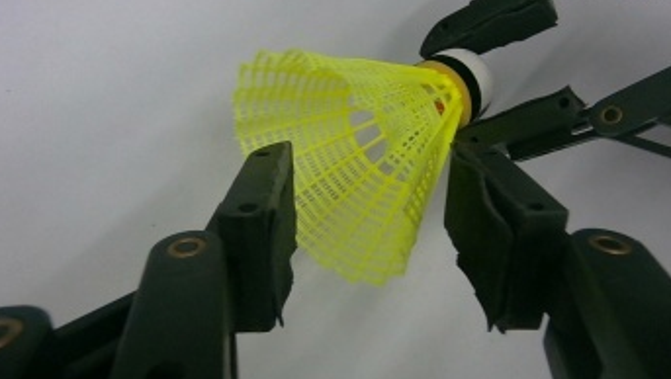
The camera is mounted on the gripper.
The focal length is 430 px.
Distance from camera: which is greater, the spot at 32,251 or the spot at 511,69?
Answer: the spot at 511,69
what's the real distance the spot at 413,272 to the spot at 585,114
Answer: roughly 0.082 m
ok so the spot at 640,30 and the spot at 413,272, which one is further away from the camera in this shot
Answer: the spot at 640,30
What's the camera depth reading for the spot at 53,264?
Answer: roughly 0.140 m
